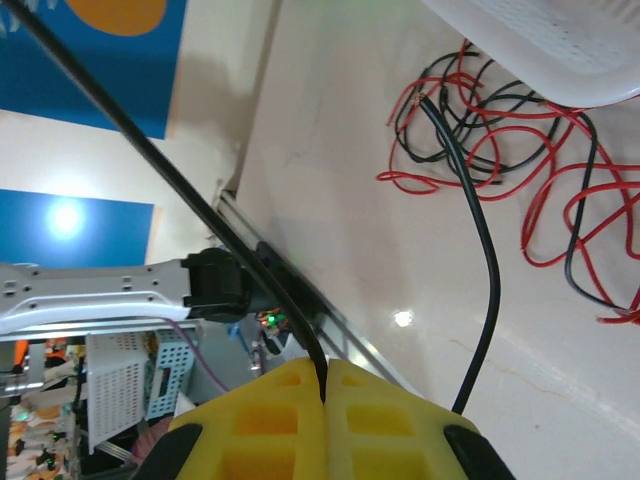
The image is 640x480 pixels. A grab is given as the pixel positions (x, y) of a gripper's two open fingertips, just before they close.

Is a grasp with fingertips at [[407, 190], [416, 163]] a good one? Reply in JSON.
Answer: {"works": true}

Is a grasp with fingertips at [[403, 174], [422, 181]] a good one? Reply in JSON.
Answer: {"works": false, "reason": "too_narrow"}

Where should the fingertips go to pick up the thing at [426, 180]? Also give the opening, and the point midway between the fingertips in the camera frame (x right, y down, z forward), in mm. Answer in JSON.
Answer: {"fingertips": [[409, 191], [415, 163]], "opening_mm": 27, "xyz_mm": [91, -60, 377]}

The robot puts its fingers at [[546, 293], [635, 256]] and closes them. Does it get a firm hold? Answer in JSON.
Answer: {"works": true}

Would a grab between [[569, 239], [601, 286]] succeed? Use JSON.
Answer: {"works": false, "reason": "finger_hits_object"}

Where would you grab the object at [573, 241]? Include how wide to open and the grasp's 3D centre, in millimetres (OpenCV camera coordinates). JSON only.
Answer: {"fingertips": [[554, 249], [620, 252]], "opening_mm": 38, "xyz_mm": [173, 7, 251]}

